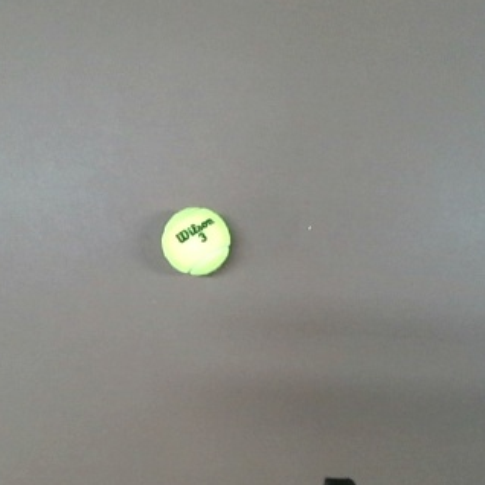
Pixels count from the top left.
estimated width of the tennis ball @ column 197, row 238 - 0.067 metres
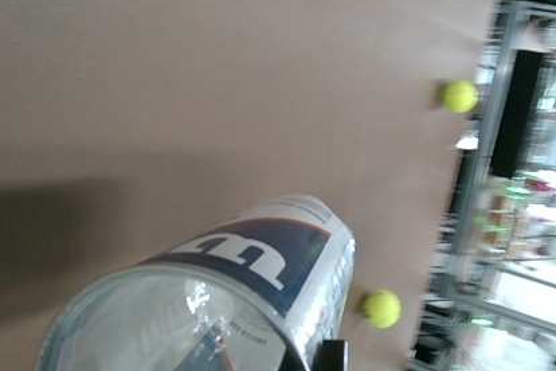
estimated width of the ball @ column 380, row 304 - 0.071 metres
